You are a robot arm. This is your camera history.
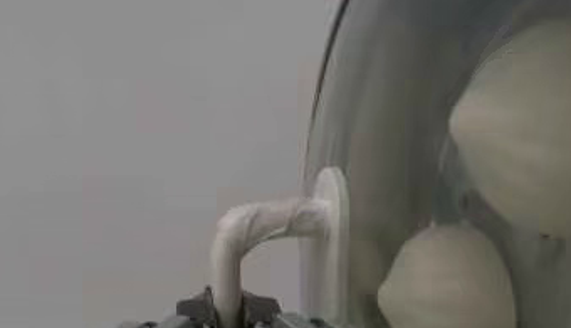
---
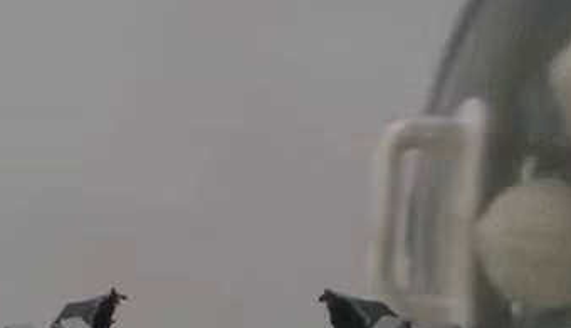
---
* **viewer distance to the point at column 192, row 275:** 551 mm
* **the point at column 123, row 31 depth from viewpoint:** 543 mm
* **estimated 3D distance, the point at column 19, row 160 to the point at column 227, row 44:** 243 mm
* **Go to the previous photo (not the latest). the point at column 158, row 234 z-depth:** 469 mm
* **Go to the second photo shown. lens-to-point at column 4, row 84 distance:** 518 mm
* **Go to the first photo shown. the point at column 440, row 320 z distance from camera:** 256 mm
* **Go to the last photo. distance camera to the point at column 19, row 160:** 528 mm
